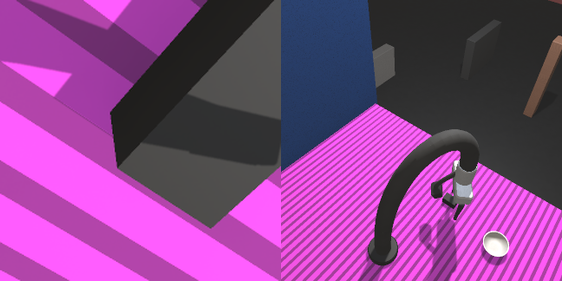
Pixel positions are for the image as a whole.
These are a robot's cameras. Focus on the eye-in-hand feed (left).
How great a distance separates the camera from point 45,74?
125 mm

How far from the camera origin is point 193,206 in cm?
11.7

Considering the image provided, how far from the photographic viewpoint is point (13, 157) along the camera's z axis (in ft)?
0.447

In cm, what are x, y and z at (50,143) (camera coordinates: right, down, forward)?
(-2.4, 0.1, 13.5)

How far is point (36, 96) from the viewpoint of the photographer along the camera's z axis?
0.420 ft

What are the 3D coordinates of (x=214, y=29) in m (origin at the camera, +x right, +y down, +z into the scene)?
(0.015, -0.023, 0.109)

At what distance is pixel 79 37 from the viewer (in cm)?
12.2

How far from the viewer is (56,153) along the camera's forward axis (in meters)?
0.137

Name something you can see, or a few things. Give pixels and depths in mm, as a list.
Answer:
- block (235, 97): 104 mm

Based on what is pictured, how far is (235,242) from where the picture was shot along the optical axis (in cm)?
15.9

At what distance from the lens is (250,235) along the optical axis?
15.8cm
